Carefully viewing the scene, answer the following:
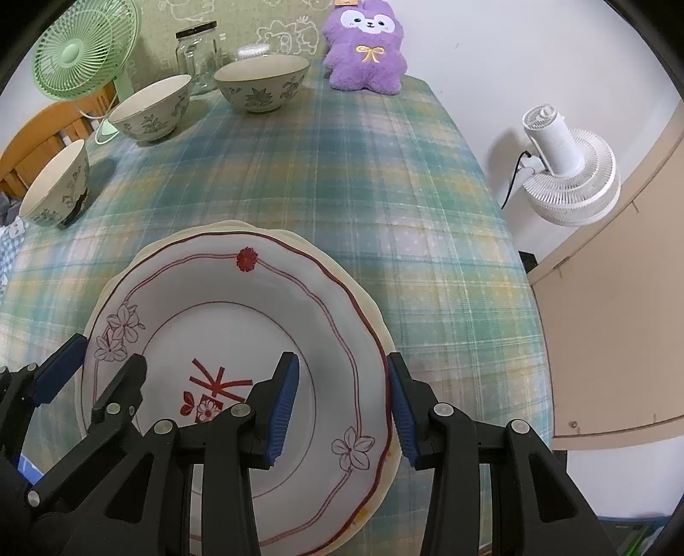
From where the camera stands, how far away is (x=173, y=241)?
13.2cm

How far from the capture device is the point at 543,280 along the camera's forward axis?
99.0 centimetres

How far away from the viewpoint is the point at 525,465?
0.152 ft

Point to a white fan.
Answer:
(568, 170)

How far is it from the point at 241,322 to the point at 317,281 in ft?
0.16

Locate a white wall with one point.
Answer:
(534,51)

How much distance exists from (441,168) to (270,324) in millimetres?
253

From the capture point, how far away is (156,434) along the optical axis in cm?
5.6

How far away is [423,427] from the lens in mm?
70

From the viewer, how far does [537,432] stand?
0.492 ft

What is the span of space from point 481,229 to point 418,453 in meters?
0.23

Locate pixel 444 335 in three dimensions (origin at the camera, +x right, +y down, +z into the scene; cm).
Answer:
(7.6, 3.1, 18.0)

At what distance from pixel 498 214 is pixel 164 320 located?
1.037 feet

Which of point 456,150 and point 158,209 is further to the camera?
point 456,150

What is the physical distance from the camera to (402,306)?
0.19 meters

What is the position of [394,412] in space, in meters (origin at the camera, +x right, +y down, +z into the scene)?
(0.021, 0.047, 0.094)

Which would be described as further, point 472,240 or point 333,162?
point 333,162

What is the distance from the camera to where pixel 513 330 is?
0.611 feet
